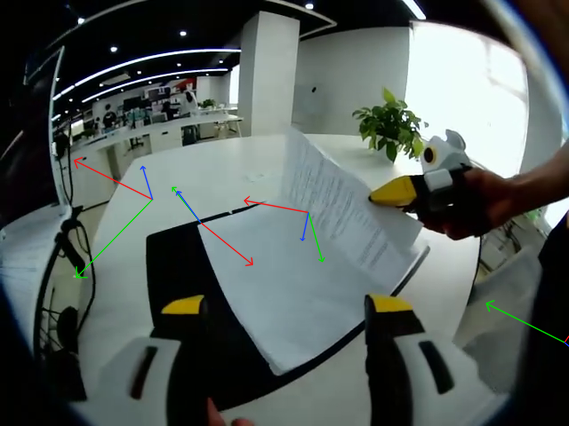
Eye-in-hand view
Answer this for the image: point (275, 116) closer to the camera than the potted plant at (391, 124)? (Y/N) N.
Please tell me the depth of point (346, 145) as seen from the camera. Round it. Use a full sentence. In this image, the depth of point (346, 145) is roughly 1.1 m.
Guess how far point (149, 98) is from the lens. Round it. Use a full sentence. From where the picture was taken, point (149, 98) is about 3.0 m away.
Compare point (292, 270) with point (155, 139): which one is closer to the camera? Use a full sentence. In this photo, of point (292, 270) and point (155, 139), the one closer to the camera is point (292, 270).
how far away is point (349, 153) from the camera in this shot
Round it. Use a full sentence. Point (349, 153) has a depth from the camera of 0.9 m.
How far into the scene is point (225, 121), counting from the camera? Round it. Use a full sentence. Point (225, 121) lies at roughly 2.1 m from the camera.
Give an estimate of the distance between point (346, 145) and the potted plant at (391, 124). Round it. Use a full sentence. The 3D distance between point (346, 145) and the potted plant at (391, 124) comes to 0.4 m.
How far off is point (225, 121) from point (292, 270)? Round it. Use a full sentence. A string stretched from point (292, 270) to point (225, 121) would measure 2.3 m.
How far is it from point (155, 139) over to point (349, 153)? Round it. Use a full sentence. Point (155, 139) and point (349, 153) sit about 2.1 m from each other.
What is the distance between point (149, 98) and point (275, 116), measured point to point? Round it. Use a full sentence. In the real scene, point (149, 98) and point (275, 116) are separated by 3.4 m, point to point.
